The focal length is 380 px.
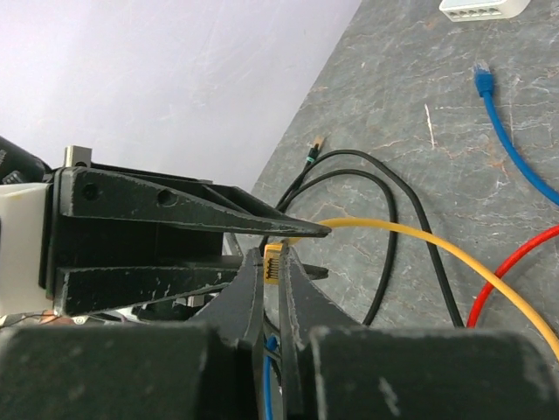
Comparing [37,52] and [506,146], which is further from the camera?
[37,52]

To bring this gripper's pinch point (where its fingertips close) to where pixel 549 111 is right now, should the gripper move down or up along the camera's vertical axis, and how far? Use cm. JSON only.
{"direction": "up", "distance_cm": 9.5}

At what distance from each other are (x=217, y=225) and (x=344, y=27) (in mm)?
698

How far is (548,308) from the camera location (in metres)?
0.24

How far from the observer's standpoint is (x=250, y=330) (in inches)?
2.83

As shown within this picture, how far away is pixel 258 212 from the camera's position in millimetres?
217

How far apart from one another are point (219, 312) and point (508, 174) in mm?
298

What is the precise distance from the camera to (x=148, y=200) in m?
0.17

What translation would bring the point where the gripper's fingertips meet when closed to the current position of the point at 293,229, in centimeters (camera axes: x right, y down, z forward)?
(0.9, -0.8, 3.5)

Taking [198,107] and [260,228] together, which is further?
[198,107]

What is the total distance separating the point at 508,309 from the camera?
259mm

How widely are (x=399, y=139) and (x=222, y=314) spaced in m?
0.40

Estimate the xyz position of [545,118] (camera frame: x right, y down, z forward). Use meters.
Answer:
(0.208, -0.072, 0.295)

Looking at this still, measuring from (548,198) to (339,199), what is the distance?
253 millimetres

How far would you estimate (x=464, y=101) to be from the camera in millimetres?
375

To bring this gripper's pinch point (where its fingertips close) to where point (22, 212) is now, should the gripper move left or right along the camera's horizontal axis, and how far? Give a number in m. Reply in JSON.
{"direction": "left", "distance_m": 0.108}

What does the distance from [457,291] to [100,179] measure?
10.51 inches

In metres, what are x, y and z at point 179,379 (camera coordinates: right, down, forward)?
(-0.008, 0.014, 0.031)

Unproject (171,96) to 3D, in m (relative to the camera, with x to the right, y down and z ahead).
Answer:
(-0.206, -0.216, 0.718)

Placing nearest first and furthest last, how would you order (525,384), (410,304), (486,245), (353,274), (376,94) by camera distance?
(525,384) < (486,245) < (410,304) < (353,274) < (376,94)

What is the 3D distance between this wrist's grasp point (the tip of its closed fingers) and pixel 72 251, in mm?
93

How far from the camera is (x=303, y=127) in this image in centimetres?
68.4

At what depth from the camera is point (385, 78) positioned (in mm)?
516

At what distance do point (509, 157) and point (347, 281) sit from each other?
0.643 ft

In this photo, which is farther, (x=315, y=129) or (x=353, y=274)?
(x=315, y=129)

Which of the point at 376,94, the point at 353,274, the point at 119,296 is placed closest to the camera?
the point at 119,296

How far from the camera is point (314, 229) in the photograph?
0.612ft
